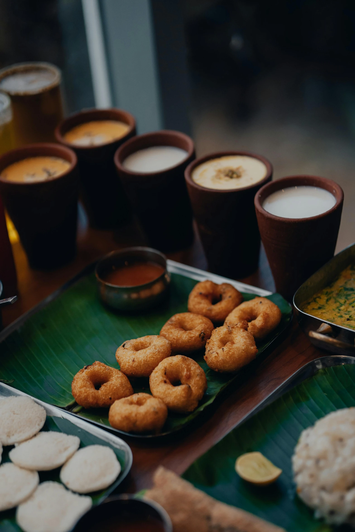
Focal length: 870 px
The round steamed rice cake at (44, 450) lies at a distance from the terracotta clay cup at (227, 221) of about 261 millimetres.
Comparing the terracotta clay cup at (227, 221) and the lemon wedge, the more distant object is the terracotta clay cup.
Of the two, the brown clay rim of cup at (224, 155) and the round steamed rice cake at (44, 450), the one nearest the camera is the round steamed rice cake.
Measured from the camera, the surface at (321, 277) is 718 millimetres away.
